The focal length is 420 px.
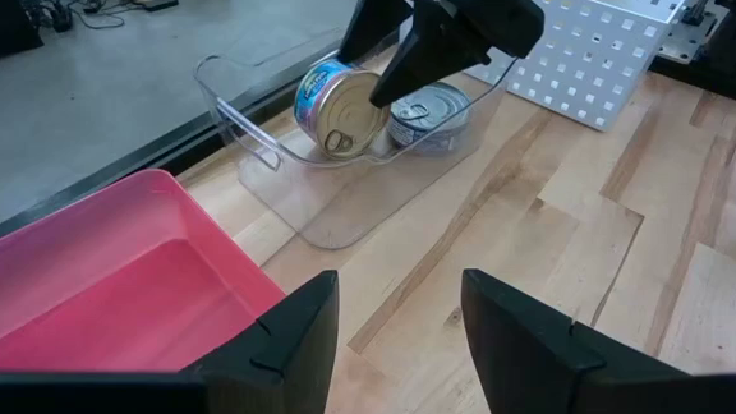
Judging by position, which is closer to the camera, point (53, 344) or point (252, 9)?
point (53, 344)

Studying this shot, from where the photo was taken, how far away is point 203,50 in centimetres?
221.4

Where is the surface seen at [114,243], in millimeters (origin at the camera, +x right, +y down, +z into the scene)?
(-191, 27, 307)

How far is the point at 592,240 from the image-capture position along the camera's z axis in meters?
0.355

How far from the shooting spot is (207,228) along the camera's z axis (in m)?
0.287

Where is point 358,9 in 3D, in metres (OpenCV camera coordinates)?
(-0.008, -0.157, 0.330)

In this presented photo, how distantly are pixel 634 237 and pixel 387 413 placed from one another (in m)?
0.265

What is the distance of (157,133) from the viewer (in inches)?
68.87

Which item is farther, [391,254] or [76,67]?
[76,67]

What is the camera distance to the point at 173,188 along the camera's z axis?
29.6 cm

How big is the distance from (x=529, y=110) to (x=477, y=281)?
1.423ft

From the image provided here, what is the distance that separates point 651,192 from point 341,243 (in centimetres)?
30.3

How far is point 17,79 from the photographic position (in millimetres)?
1948

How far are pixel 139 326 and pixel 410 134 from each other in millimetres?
275

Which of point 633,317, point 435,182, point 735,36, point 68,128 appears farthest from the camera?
point 68,128

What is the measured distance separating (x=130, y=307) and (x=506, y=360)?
0.976 feet

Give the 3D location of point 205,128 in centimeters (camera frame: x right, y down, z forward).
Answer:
(-15.9, -7.6, 40.2)

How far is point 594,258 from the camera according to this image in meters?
0.343

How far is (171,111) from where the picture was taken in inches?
73.04

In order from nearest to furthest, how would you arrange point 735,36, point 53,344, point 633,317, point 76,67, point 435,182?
point 53,344, point 633,317, point 435,182, point 735,36, point 76,67

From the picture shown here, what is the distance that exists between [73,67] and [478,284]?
2.556m

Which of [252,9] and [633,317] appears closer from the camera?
[633,317]

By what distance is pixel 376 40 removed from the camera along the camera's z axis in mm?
345
